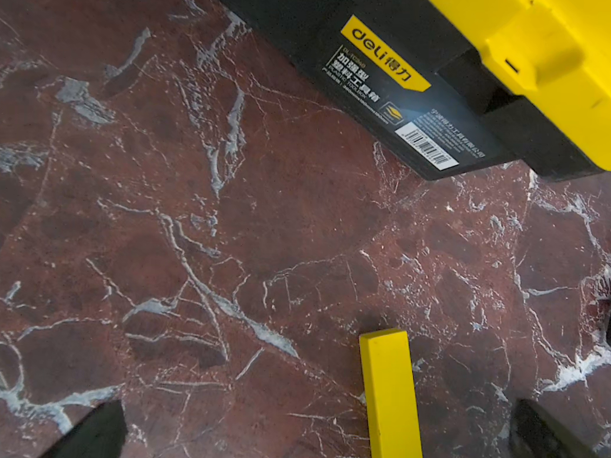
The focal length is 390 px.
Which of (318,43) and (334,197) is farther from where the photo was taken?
(334,197)

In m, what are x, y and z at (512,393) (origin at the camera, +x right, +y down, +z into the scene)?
(0.159, 0.116, 0.310)

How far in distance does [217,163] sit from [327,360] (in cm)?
13.6

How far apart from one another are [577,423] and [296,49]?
355 millimetres

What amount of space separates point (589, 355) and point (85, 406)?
38.1cm

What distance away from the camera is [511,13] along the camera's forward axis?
0.134 metres

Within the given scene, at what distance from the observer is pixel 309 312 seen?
25.8 cm

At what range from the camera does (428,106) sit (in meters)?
0.217

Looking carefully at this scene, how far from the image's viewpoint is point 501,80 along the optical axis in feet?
0.514

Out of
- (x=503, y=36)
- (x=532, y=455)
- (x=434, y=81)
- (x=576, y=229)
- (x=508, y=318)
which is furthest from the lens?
(x=576, y=229)

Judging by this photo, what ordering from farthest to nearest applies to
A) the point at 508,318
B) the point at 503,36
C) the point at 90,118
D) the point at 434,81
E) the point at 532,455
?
the point at 508,318 → the point at 90,118 → the point at 434,81 → the point at 503,36 → the point at 532,455

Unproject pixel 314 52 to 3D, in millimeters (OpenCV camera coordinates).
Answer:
(6, -101, 231)

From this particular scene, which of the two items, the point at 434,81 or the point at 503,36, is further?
the point at 434,81

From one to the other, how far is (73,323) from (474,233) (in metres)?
0.276

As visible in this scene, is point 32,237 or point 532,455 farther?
point 32,237

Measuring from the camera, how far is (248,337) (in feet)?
0.798

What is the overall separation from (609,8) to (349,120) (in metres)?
0.169

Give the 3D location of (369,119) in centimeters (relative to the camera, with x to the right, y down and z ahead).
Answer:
(4.3, -7.0, 26.1)

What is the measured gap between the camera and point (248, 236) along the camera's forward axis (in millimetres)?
248

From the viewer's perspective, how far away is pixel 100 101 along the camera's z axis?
224mm

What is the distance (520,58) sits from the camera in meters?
0.151

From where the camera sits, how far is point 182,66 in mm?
241

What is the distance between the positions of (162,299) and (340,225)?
0.390ft
